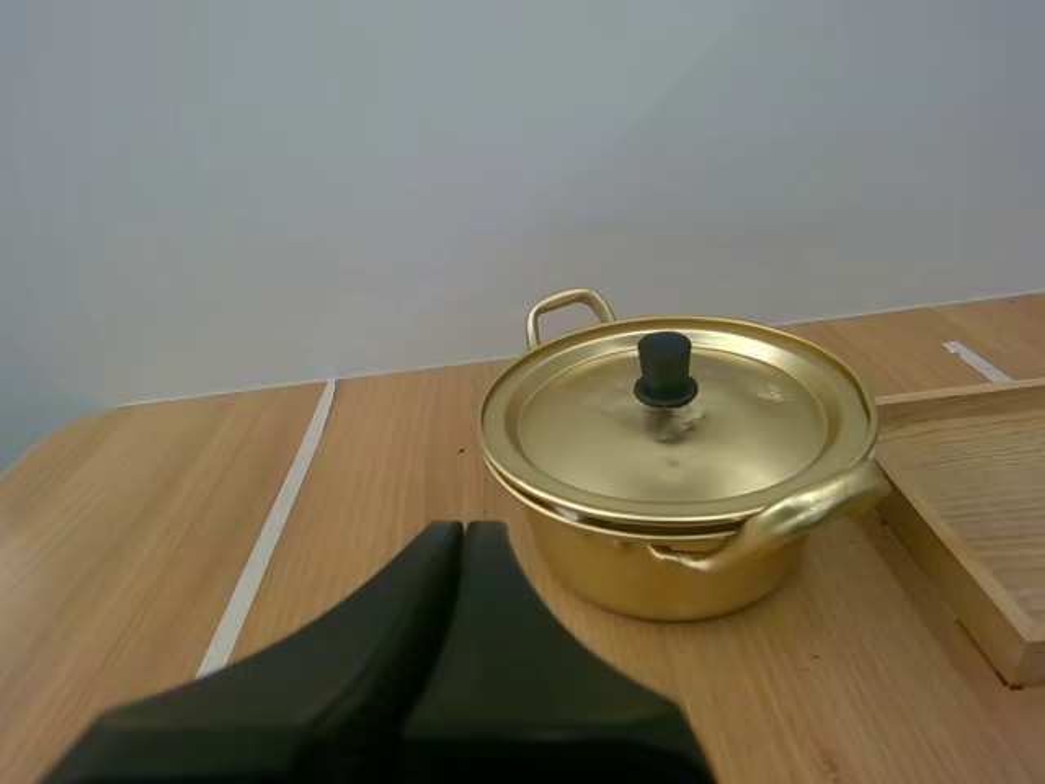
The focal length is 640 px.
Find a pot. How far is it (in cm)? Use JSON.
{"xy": [673, 489], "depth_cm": 23.3}
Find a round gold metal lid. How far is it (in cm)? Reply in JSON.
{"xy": [781, 417], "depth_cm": 26.6}
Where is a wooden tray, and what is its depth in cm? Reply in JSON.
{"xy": [959, 449], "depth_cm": 32.8}
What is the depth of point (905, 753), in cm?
21.2
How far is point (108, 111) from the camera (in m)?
0.384
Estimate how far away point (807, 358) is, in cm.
30.1
